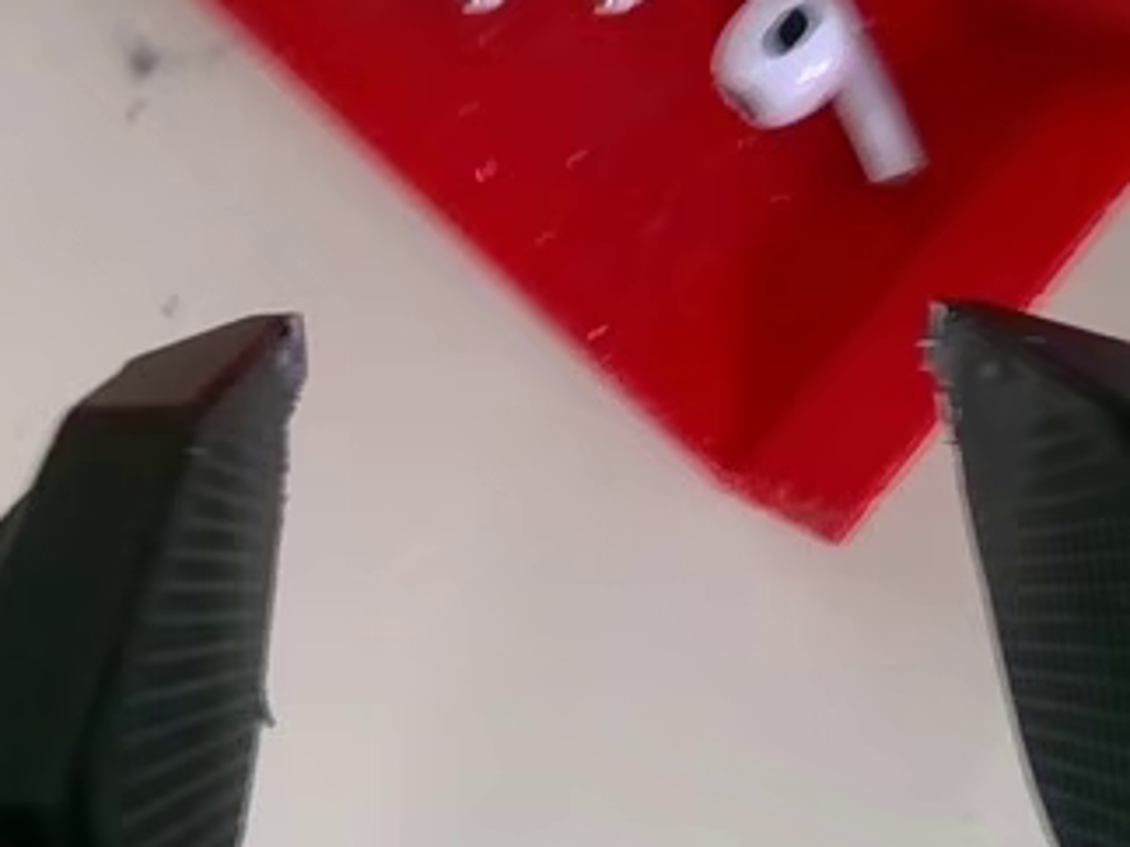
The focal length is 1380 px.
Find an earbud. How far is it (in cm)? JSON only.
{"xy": [792, 61], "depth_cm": 19.1}
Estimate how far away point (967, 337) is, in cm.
9.8
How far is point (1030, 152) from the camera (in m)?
0.199
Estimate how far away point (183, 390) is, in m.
0.080
